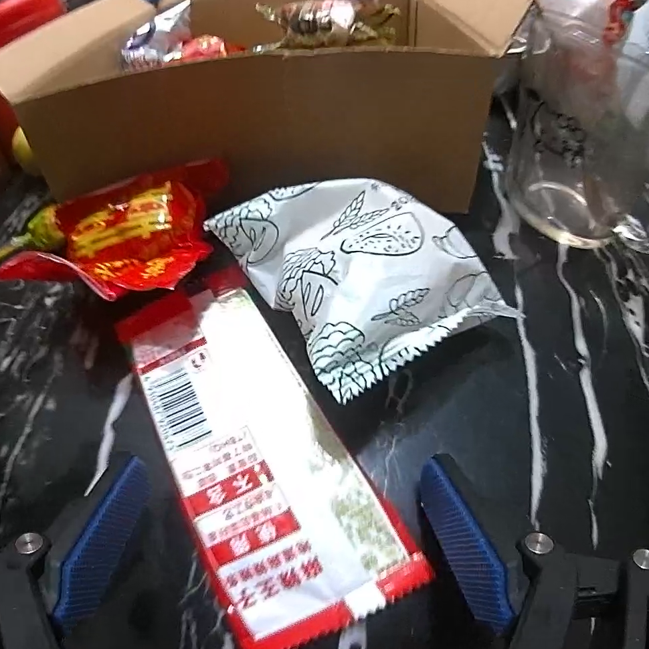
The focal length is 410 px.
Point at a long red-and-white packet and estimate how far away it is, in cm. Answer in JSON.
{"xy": [253, 442], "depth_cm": 12.6}
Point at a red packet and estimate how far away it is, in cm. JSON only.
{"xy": [132, 228], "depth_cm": 16.0}
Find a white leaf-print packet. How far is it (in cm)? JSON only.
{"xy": [373, 268], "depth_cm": 11.5}
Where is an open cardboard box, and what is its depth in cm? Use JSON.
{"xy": [259, 114], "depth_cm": 15.5}
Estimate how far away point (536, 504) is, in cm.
11.1
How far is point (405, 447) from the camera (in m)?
0.129
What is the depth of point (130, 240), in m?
0.160
